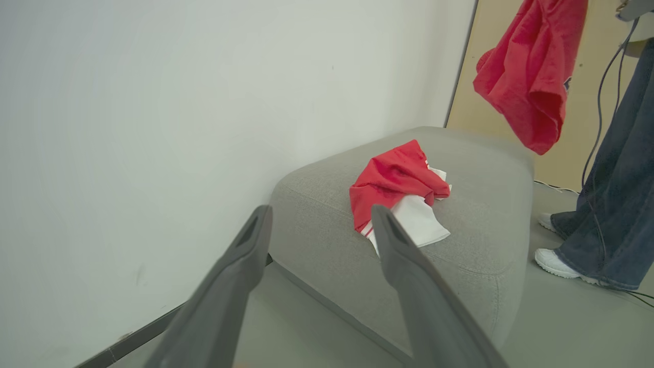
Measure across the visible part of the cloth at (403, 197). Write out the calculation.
True size ~ 18.9 cm
Opposite edges: (353, 214), (447, 183)
Apparent size = sqrt((447 - 353)**2 + (214 - 183)**2) = 99 px
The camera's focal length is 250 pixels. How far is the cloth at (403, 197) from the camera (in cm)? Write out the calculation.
Distance from the camera = focal length * true size / apparent size = 250 * 18.9 / 99 = 47.7 cm
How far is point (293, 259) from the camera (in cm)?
59.4
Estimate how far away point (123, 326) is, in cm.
48.6
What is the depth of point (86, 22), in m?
0.302
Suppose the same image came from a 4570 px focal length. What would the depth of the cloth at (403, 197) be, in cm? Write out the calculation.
Distance from the camera = focal length * true size / apparent size = 4570 * 18.9 / 99 = 872.5 cm
